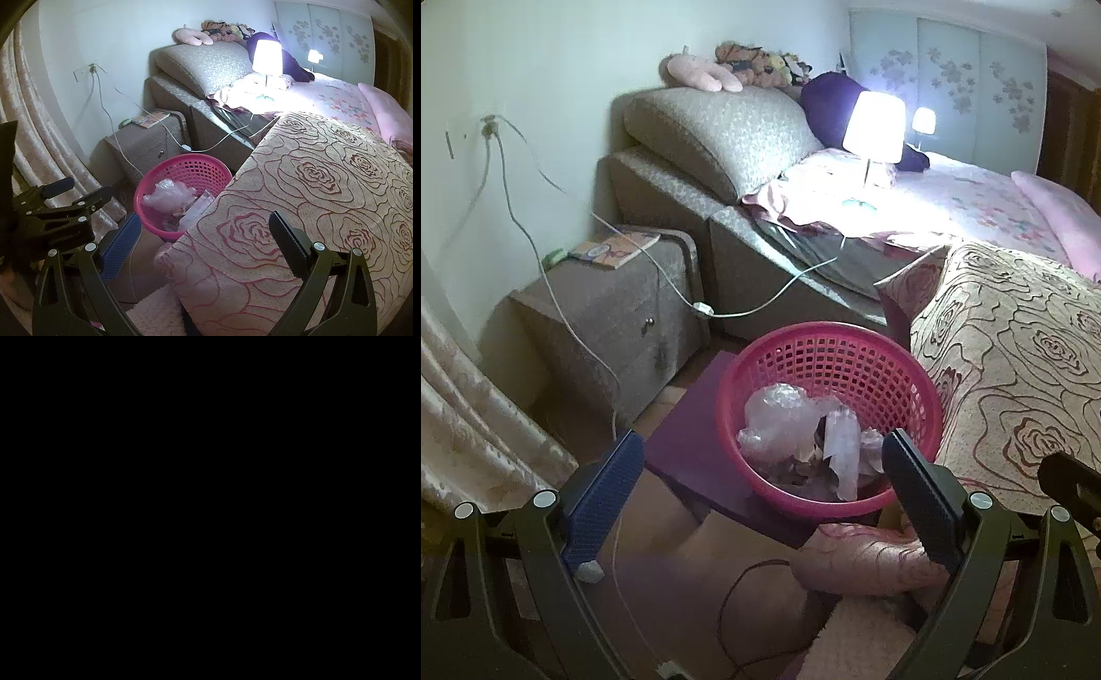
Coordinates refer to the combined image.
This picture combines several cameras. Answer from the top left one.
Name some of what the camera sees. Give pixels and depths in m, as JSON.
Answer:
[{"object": "blanket", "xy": [322, 186], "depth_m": 0.186}, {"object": "basket", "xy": [186, 197], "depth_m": 0.364}]

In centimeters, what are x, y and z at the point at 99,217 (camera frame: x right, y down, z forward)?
(-50.0, 22.5, 60.9)

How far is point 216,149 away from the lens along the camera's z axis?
987 millimetres

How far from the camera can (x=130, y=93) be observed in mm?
948

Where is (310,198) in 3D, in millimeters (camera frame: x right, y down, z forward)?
(142, 38, 179)

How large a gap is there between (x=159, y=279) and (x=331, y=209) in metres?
0.81

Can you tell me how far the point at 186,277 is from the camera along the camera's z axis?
0.14 metres

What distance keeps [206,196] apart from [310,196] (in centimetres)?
26.6

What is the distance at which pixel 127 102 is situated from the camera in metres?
0.96

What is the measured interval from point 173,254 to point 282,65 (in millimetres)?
883

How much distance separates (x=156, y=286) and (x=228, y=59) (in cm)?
160.0

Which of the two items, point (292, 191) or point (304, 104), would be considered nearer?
point (292, 191)

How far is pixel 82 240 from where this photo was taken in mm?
89

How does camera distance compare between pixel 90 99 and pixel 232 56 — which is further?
pixel 232 56

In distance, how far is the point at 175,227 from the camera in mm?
351

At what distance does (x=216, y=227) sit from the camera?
0.18 m

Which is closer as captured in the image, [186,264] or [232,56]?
[186,264]

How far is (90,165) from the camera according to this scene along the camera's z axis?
0.89 m
